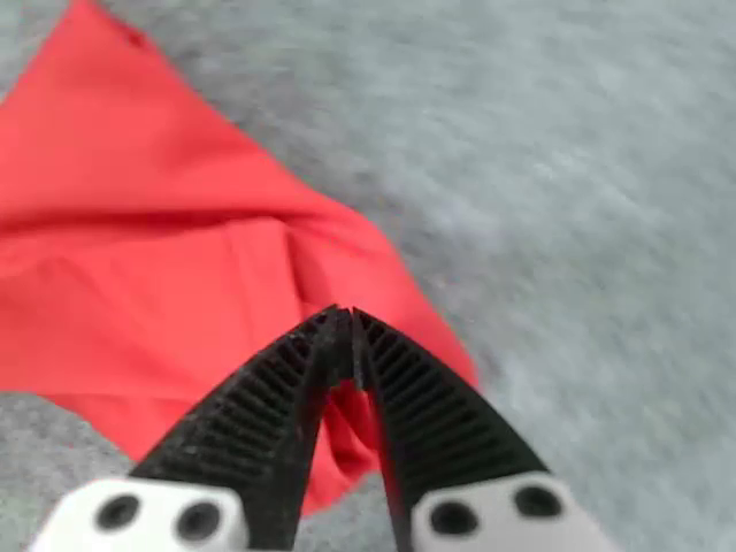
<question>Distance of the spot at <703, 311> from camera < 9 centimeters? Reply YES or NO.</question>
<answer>NO</answer>
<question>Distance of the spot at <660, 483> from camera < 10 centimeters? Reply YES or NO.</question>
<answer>NO</answer>
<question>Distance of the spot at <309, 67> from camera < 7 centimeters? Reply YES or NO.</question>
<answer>NO</answer>
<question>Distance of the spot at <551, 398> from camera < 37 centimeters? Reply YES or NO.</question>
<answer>YES</answer>
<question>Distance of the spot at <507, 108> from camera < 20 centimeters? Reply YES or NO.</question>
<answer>YES</answer>
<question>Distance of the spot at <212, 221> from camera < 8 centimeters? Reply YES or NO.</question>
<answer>NO</answer>
